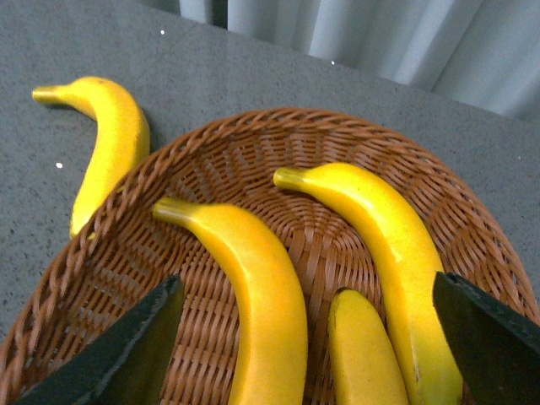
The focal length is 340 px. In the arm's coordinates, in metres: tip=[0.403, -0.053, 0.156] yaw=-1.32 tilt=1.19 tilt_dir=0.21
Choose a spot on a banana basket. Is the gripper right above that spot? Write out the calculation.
Banana basket: pixel (253, 135)
Going straight down, the gripper lands at: (266, 358)
Gap right in the picture ≈ -0.014 m
Gap up in the picture ≈ 0.152 m
Picture right, in the arm's axes = (cos(yaw), sin(yaw)) = (cos(-1.32), sin(-1.32)) = (0.248, -0.969)
Picture up, in the arm's axes = (-sin(yaw), cos(yaw)) = (0.969, 0.248)
Move = gap right * picture right + gap up * picture up = -0.014 * (0.248, -0.969) + 0.152 * (0.969, 0.248) = (0.144, 0.051) m
Target = tip + move = (0.403, -0.053) + (0.144, 0.051) = (0.547, -0.002) m
Distance to move = sqrt(0.144^2 + 0.051^2) = 0.153 m
Lined up (within 0.02 m)? 0.153 >= 0.02, so no
